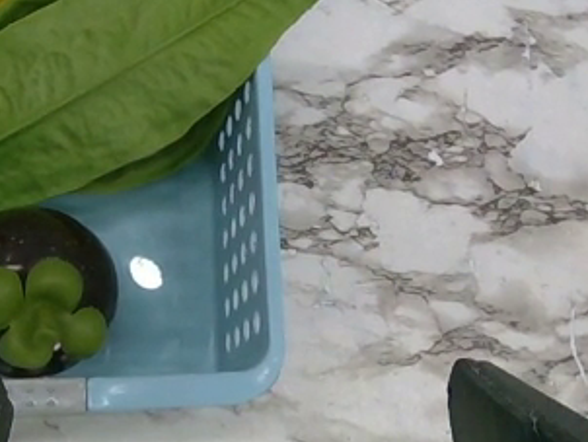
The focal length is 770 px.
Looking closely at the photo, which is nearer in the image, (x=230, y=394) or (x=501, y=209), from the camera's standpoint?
(x=230, y=394)

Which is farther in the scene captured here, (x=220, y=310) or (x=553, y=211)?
(x=553, y=211)

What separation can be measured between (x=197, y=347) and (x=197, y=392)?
8.5 cm

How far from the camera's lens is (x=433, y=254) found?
14.66 inches

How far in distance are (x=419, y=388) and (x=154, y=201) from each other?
0.148 m

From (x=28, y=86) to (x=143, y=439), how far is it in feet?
0.487

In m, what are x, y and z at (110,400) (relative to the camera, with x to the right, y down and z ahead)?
(-0.058, 0.057, 0.236)

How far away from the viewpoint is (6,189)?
0.940 feet

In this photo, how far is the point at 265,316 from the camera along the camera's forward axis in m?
0.261

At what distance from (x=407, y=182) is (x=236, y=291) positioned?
0.121 m

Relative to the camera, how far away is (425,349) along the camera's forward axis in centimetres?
35.6

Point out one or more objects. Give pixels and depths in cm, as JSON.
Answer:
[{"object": "light-blue basket", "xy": [248, 195], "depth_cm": 29.0}, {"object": "long green leaf", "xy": [63, 78], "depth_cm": 27.6}]

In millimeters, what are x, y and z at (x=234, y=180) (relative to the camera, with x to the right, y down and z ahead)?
(-25, -16, 315)

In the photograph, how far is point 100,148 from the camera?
0.287 metres

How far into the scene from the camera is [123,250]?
33.4cm

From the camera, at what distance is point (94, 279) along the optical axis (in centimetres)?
27.5

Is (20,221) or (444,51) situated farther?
(444,51)

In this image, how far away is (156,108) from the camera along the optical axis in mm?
289
